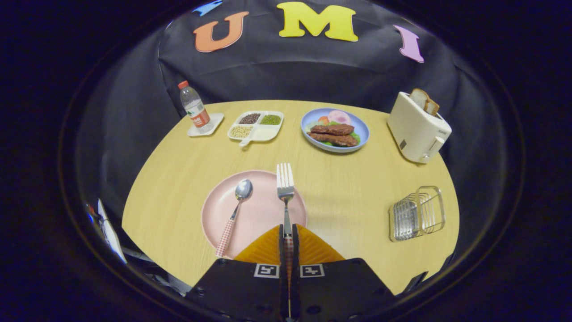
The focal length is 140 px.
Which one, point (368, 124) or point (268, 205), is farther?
point (368, 124)

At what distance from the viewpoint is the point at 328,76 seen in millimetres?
513

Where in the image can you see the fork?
(285, 185)

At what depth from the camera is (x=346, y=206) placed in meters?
0.269

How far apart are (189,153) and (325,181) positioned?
41.9 centimetres

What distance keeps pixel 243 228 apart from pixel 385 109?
2.740ft

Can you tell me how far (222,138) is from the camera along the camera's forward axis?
0.419 metres

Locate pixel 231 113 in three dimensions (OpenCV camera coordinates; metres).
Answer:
(-0.243, -0.239, 0.525)

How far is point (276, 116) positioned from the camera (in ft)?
1.520

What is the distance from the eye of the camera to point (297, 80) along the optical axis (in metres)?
0.556

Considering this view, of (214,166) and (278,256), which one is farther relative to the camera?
(214,166)

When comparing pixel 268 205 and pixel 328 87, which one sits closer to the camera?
pixel 268 205

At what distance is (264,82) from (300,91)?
186 millimetres

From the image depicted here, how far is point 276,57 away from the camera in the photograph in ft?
1.516

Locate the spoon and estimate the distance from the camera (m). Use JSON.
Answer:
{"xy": [234, 212], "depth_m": 0.248}

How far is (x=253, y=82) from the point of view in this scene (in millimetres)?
579

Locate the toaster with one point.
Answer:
(418, 127)

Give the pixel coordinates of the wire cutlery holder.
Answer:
(416, 214)

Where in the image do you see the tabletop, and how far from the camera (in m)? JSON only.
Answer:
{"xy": [348, 192], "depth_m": 0.290}

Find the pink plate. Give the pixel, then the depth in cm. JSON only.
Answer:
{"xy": [256, 209], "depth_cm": 26.6}

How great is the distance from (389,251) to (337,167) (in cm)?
26.6

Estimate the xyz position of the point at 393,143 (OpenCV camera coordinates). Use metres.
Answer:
(0.344, -0.079, 0.382)

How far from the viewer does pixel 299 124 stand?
0.452 m
